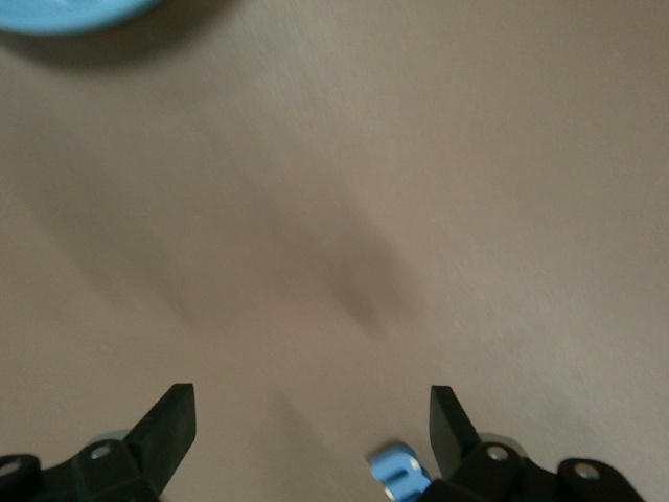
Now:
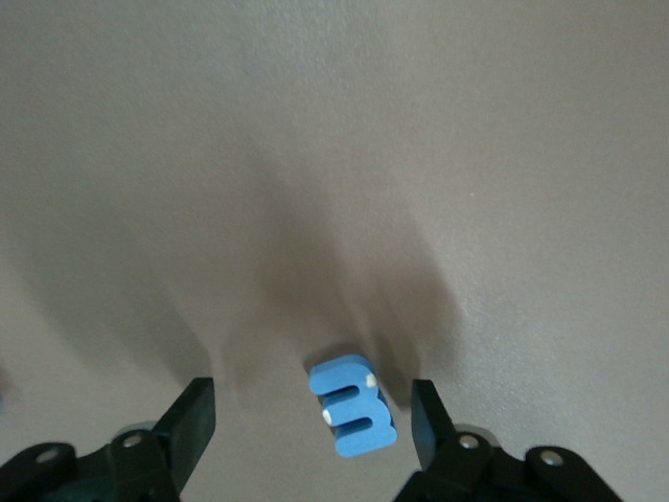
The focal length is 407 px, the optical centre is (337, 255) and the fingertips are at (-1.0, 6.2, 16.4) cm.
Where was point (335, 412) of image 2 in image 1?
[394, 489]
